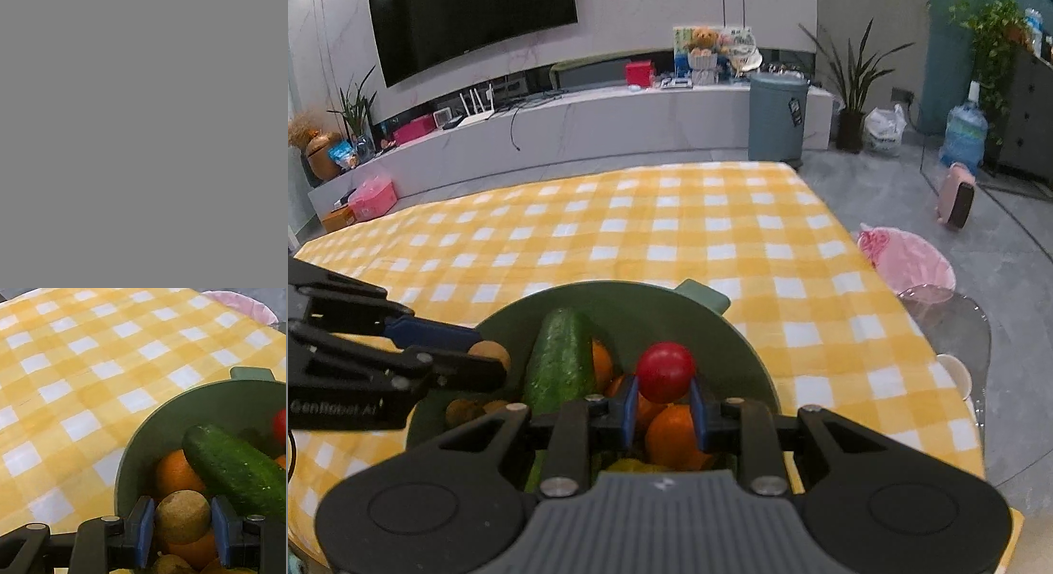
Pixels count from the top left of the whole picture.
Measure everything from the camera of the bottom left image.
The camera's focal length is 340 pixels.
real distance the cucumber at pixel 249,477 to the green bowl at pixel 140,447 (centimeters) = 6.9
measured depth of the green bowl at pixel 140,447 (centimeters) = 20.6
distance from camera to the point at 58,550 (centimeters) = 9.9
the cucumber at pixel 249,477 z-depth (centimeters) = 17.1
lens-to-point at 74,455 distance (centimeters) = 28.8
camera depth of the point at 231,316 (centimeters) = 44.1
distance the point at 135,409 to the point at 274,559 (centimeters) = 26.1
distance from the point at 58,550 to the point at 96,445 (centimeters) = 19.8
